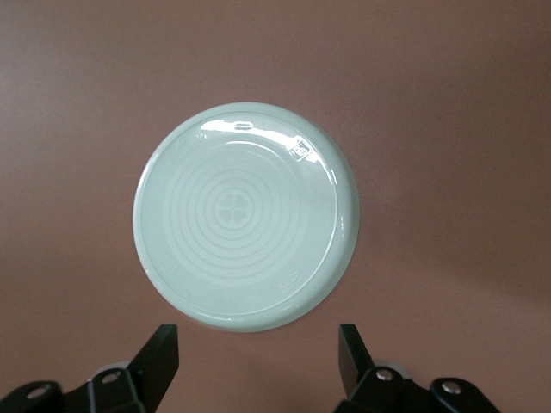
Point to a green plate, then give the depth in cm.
column 246, row 217, 24.2cm
